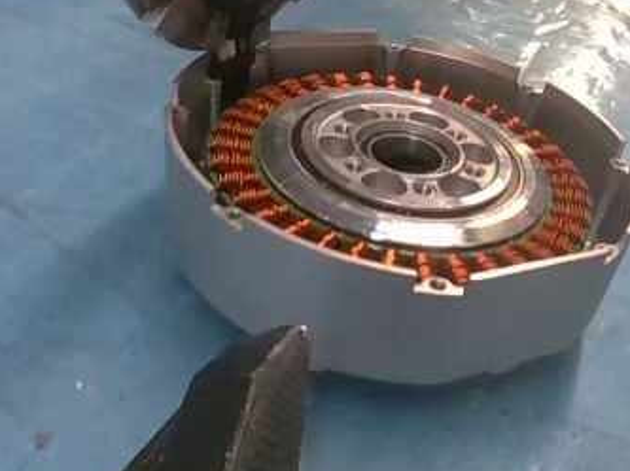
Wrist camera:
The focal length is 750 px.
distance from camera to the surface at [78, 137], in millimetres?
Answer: About 194 millimetres from the camera.
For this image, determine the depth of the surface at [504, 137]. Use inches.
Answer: Estimated at 6.4 inches.
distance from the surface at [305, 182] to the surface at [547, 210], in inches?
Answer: I'd say 1.9 inches.
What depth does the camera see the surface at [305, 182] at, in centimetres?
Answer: 13.8 centimetres from the camera.
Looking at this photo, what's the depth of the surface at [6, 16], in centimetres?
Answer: It's 24.6 centimetres away.
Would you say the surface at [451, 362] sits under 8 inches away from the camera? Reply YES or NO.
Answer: YES.
